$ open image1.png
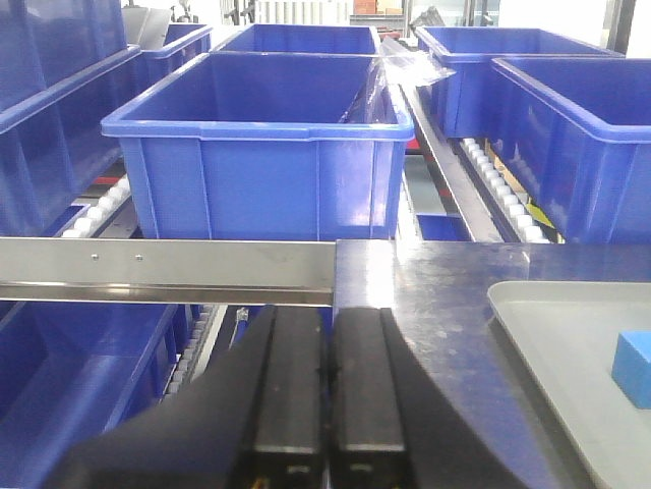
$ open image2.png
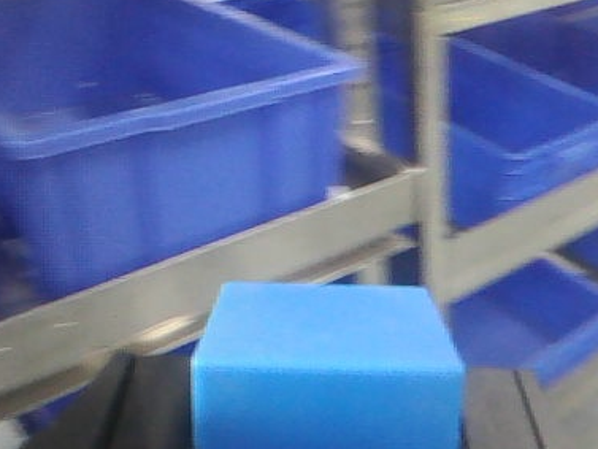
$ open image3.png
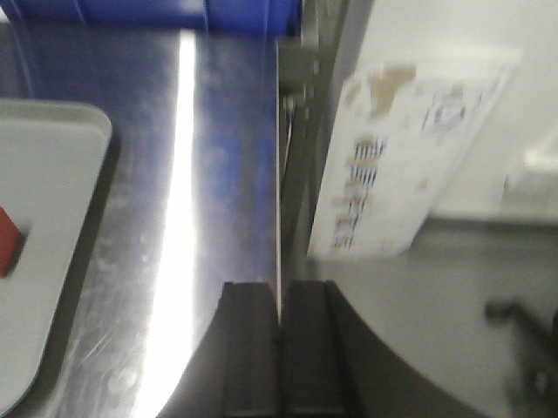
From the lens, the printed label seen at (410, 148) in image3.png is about 93 centimetres away.
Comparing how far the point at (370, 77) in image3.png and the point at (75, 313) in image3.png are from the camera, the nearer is the point at (75, 313) in image3.png.
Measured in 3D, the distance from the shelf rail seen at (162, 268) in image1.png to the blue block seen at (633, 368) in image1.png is 49 centimetres.
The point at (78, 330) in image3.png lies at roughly 27 centimetres from the camera.
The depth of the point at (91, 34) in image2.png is 113 centimetres.
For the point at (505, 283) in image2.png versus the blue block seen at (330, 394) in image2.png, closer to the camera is the blue block seen at (330, 394) in image2.png.
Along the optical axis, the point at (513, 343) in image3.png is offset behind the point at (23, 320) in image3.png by 87 centimetres.
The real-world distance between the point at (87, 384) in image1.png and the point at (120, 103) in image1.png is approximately 58 centimetres.
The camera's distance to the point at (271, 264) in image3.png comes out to 30 centimetres.
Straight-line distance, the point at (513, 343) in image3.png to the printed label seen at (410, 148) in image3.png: 62 centimetres.
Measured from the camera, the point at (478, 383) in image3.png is 107 centimetres away.
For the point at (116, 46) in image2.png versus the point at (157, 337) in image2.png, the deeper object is the point at (116, 46) in image2.png.
